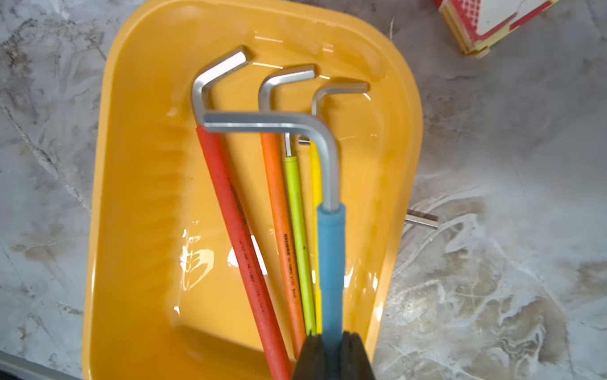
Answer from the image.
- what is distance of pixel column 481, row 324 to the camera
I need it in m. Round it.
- I'd estimate 0.20 meters.
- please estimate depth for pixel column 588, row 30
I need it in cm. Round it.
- Depth: 16 centimeters.
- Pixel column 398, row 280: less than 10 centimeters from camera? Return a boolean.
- False
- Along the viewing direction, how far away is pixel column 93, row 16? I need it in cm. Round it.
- The depth is 24 centimeters.
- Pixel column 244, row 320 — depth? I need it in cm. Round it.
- The depth is 24 centimeters.
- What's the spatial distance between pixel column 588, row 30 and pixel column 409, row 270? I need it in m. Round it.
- That's roughly 0.18 meters.
